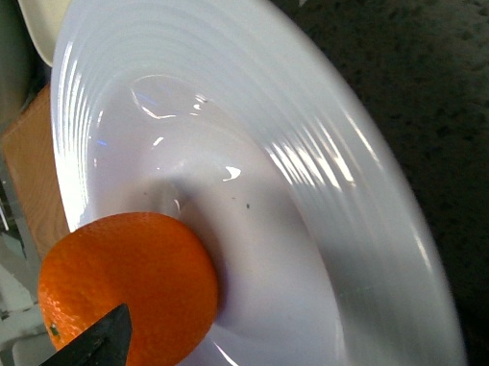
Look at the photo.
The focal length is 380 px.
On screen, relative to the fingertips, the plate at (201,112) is higher.
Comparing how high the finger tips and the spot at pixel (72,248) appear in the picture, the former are lower.
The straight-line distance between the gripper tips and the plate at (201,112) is 6.8 cm.
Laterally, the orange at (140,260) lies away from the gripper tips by 4.8 cm to the left.
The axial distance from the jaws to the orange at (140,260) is 4.0 cm.
